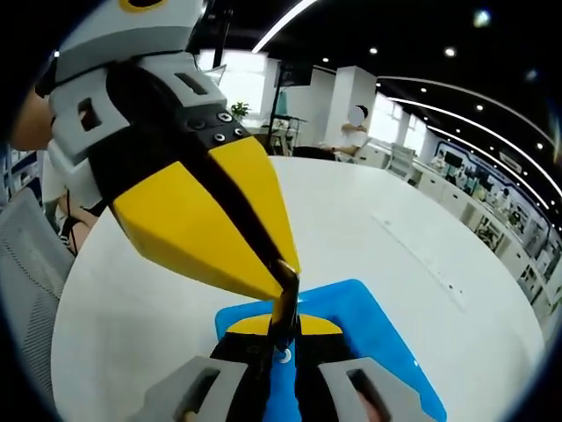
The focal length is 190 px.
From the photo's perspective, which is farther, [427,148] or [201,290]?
[427,148]

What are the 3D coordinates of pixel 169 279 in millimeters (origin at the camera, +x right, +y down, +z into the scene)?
(-127, 62, 174)

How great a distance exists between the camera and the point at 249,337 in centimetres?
7.2

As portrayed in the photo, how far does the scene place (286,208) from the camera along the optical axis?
345 mm

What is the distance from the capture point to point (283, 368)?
0.12m

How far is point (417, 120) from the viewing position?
3.89 meters

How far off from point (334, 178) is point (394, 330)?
495 millimetres

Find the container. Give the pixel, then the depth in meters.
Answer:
(369, 334), 0.126 meters

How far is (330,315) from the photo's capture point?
164 millimetres

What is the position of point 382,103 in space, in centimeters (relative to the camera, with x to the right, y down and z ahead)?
(252.3, -306.8, 351.4)

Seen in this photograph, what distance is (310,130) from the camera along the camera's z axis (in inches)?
149.58

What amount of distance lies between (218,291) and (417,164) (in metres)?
2.74

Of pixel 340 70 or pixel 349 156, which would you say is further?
pixel 340 70

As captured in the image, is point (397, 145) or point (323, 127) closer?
point (397, 145)

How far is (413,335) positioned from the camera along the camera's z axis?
150 mm

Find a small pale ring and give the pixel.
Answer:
(286, 355)

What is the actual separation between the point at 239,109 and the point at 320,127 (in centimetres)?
200.1

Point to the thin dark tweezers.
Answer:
[283,294]

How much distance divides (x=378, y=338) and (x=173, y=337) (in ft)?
0.58

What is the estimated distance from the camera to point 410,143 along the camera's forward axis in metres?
4.22
